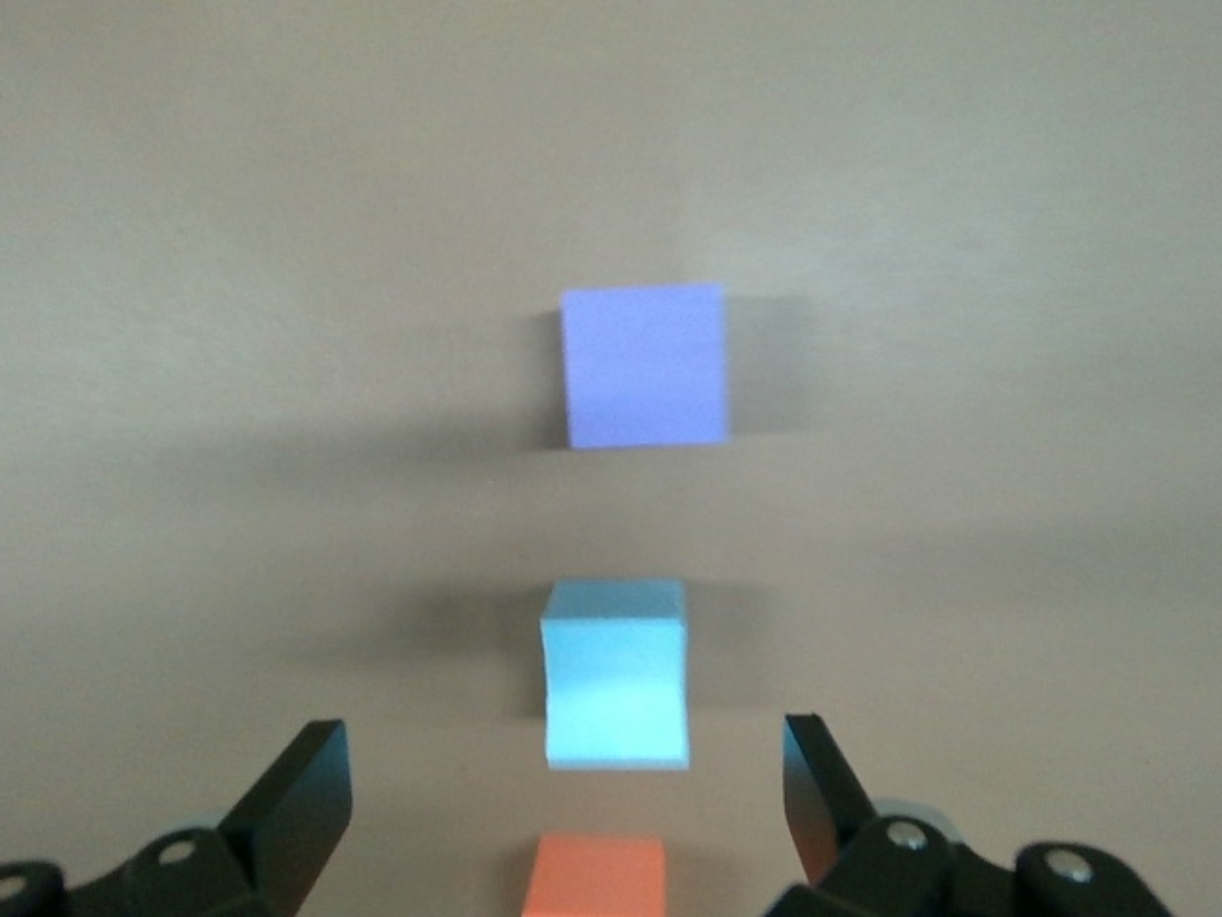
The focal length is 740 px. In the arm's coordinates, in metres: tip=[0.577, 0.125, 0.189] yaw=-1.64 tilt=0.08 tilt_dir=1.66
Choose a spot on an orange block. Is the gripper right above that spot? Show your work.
Orange block: pixel (587, 877)
Spot straight below the gripper: (619, 538)
Error right in the image ≈ -0.015 m
Error up in the image ≈ -0.161 m
Image right, in the arm's axes = (cos(yaw), sin(yaw)) = (cos(-1.64), sin(-1.64)) = (-0.069, -0.998)
Image up, in the arm's axes = (-sin(yaw), cos(yaw)) = (0.998, -0.069)
Move = error right · image right + error up · image up = -0.015 · (-0.069, -0.998) + (-0.161) · (0.998, -0.069) = (-0.160, 0.026) m
Target = tip + move = (0.577, 0.125) + (-0.160, 0.026) = (0.417, 0.151) m
Length of the move = √((-0.160)² + 0.026²) = 0.162 m
Lined up (within 0.02 m)? 0.162 ≥ 0.02, so no
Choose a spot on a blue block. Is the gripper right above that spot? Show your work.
Blue block: pixel (613, 631)
Spot straight below the gripper: (619, 538)
Error right in the image ≈ 0.003 m
Error up in the image ≈ -0.022 m
Image right, in the arm's axes = (cos(yaw), sin(yaw)) = (cos(-1.64), sin(-1.64)) = (-0.069, -0.998)
Image up, in the arm's axes = (-sin(yaw), cos(yaw)) = (0.998, -0.069)
Move = error right · image right + error up · image up = 0.003 · (-0.069, -0.998) + (-0.022) · (0.998, -0.069) = (-0.022, -0.001) m
Target = tip + move = (0.577, 0.125) + (-0.022, -0.001) = (0.555, 0.124) m
Length of the move = √((-0.022)² + (-0.001)²) = 0.022 m
Lined up (within 0.02 m)? 0.022 ≥ 0.02, so no
